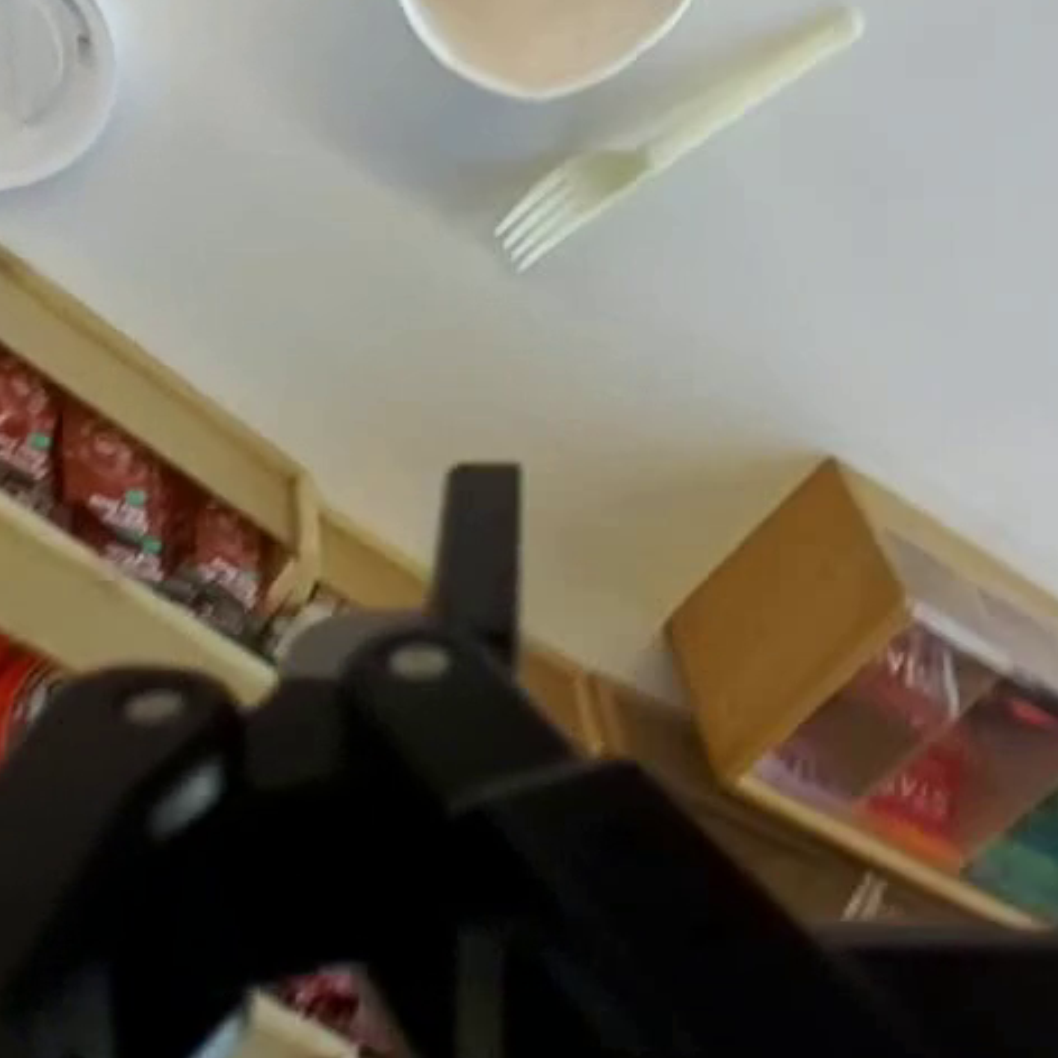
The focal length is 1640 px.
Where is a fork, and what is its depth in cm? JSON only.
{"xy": [678, 137], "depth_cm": 58.7}
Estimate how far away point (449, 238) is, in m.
0.609
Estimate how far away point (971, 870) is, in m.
0.712
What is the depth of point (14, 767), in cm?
10.7
